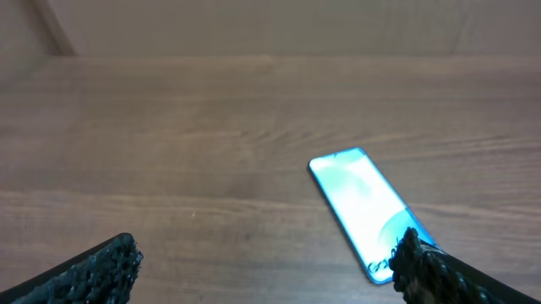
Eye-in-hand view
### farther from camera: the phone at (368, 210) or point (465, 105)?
point (465, 105)

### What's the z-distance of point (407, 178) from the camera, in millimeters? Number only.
329

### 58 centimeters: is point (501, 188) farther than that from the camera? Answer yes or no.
No.

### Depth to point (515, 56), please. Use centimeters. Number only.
53.4

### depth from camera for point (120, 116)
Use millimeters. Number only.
443

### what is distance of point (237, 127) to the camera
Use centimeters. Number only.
40.9

